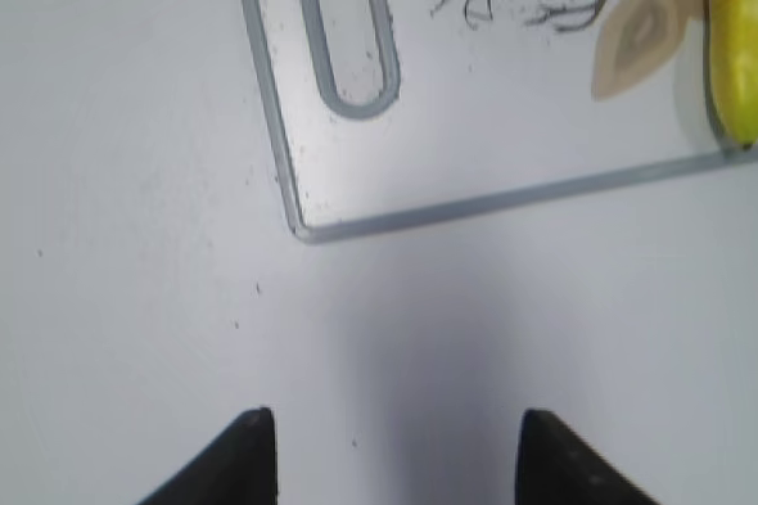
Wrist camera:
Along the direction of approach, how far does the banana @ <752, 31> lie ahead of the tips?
~19.4 centimetres
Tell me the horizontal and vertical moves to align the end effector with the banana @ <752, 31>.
right by 15.4 centimetres; up by 8.1 centimetres
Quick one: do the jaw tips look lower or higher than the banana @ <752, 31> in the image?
lower
